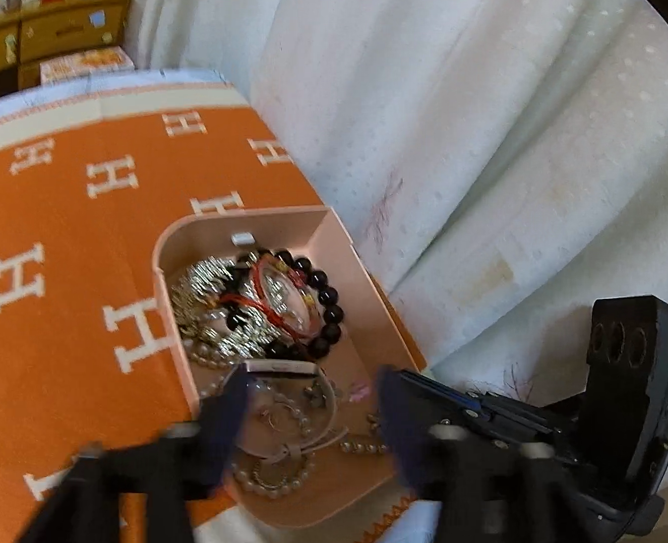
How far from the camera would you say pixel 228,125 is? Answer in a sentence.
Pixel 228,125 sits 318 millimeters from the camera.

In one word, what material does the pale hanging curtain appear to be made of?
Fabric

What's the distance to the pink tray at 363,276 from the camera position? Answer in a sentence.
The distance between the lens and the pink tray at 363,276 is 208 millimeters.

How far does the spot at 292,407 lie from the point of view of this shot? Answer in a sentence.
The spot at 292,407 lies at roughly 174 millimeters from the camera.

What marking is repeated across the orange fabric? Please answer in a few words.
White letter H shapes

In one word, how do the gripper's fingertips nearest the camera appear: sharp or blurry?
Blurry

